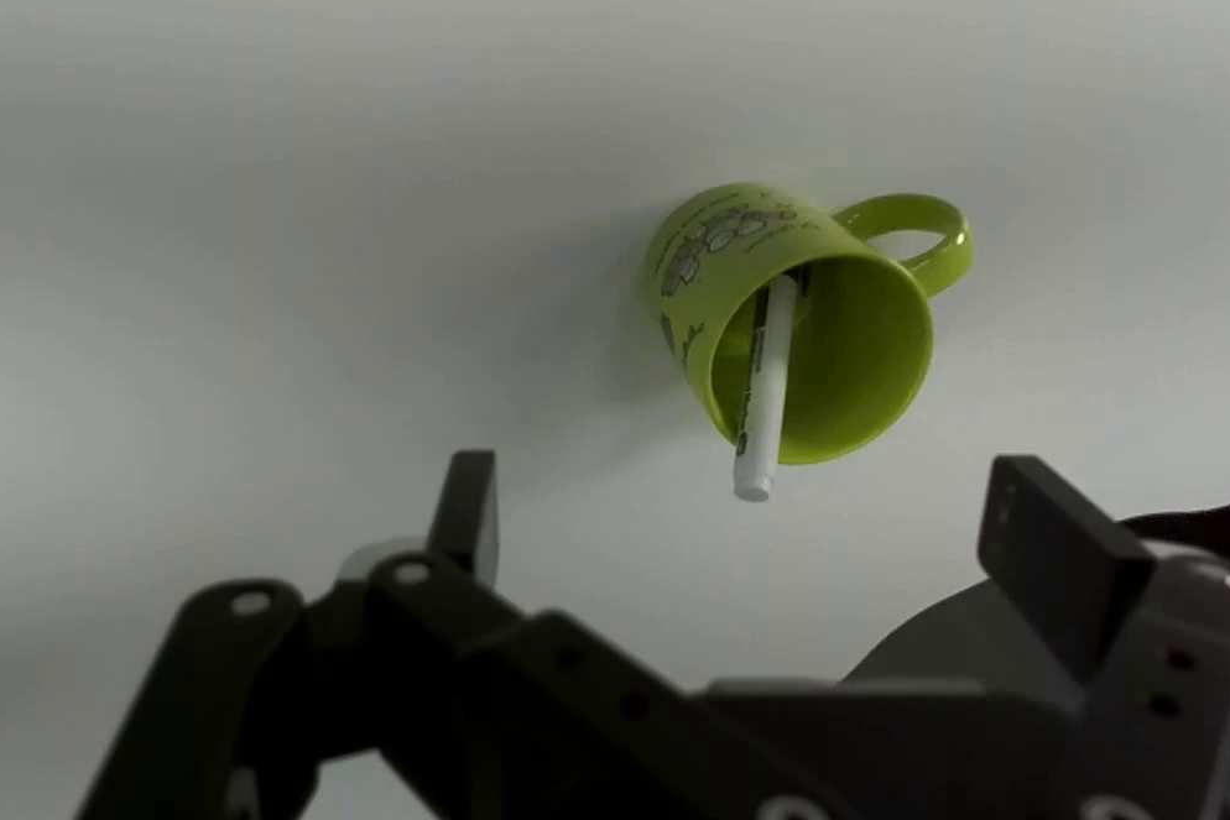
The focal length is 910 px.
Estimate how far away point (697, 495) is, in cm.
45.4
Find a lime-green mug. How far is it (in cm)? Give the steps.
Pixel: (744, 234)
Opposite edges: (794, 462), (812, 206)
Size in the image = sqrt((812 - 794)^2 + (462 - 206)^2) = 257 px
Physical size: about 9.6 cm
Distance from the camera = focal length * physical size / size in the image = 910 * 9.6 / 257 = 34.0 cm
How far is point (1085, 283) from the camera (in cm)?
43.6
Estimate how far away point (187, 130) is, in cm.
33.8
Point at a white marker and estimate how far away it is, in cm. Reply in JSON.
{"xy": [782, 323], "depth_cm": 34.0}
